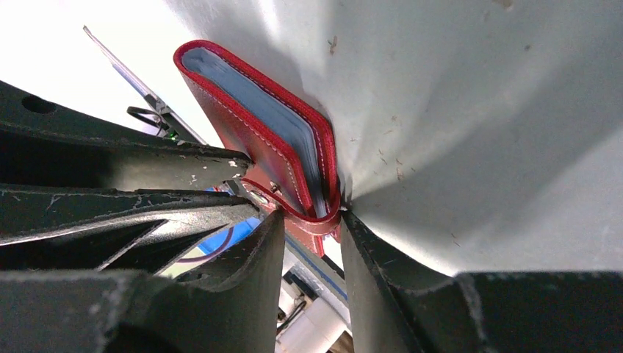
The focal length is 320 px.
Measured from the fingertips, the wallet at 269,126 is 58 mm away.
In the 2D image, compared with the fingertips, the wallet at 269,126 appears higher.
